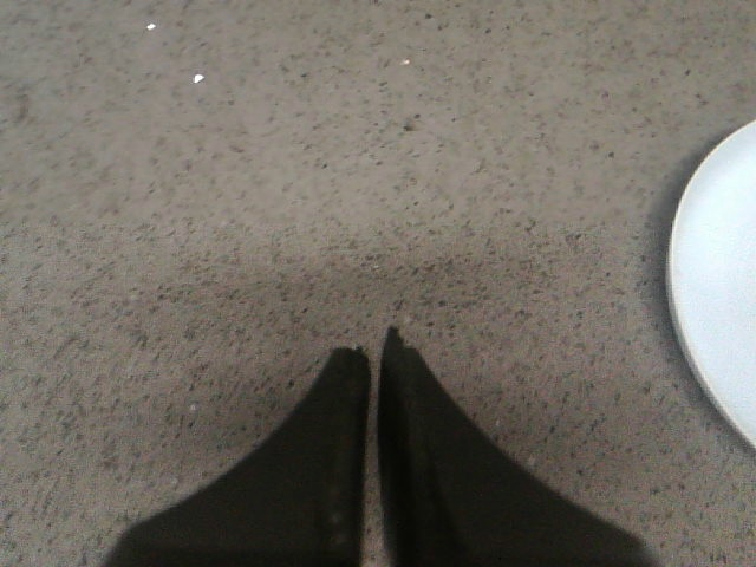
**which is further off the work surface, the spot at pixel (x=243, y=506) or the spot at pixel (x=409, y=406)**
the spot at pixel (x=243, y=506)

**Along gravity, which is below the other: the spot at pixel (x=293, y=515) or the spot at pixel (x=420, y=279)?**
the spot at pixel (x=420, y=279)

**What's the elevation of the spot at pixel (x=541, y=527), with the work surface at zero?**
0.182 m

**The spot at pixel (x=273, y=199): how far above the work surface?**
0.000 m

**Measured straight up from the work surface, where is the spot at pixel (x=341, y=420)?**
0.158 m

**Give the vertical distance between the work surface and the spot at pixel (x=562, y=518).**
0.180 m

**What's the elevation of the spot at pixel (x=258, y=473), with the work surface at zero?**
0.171 m

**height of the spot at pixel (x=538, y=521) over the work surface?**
0.181 m

